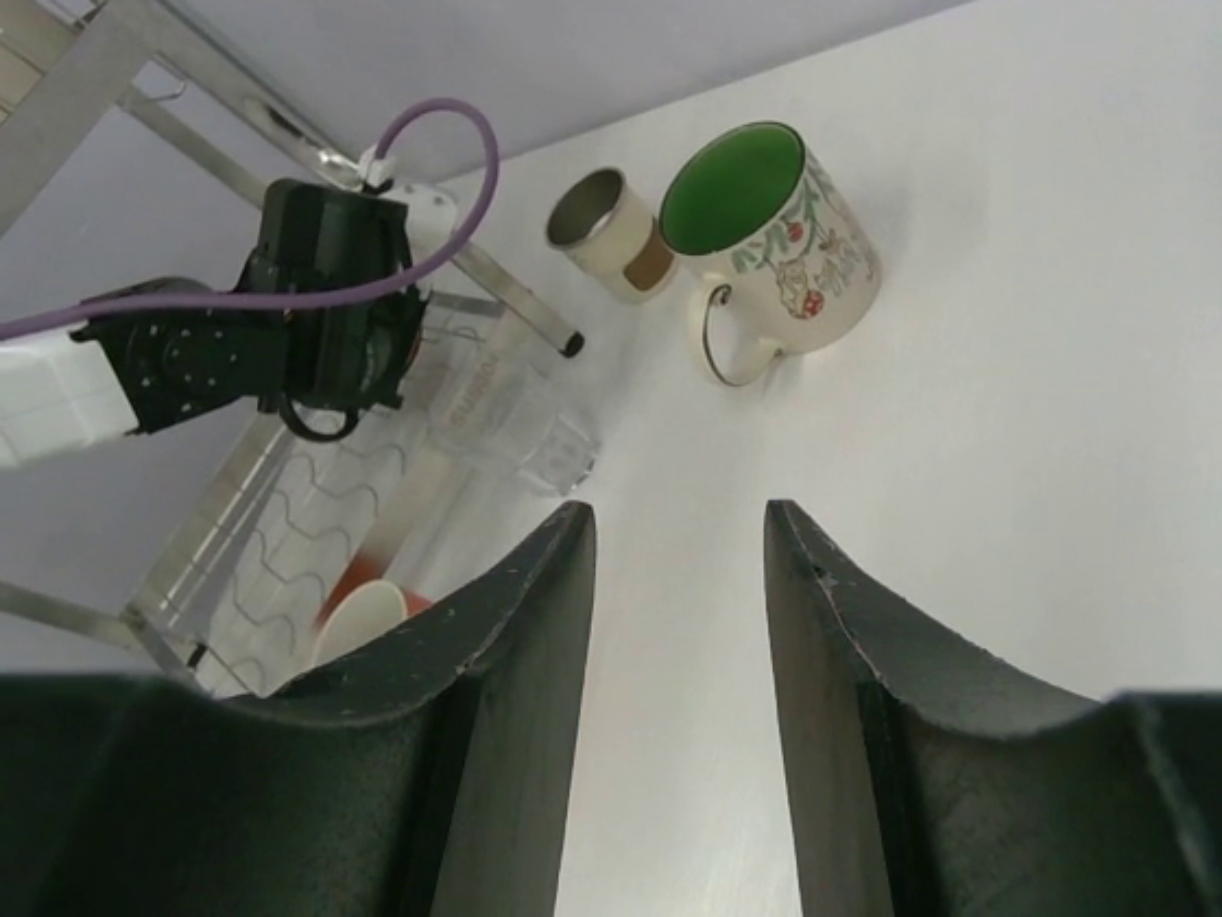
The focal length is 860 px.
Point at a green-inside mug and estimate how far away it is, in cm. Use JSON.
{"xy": [745, 195], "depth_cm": 54.6}
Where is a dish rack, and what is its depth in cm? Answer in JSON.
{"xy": [225, 610], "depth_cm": 71.1}
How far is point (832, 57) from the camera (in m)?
0.70
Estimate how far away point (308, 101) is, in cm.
94.3
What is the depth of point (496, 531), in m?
0.64
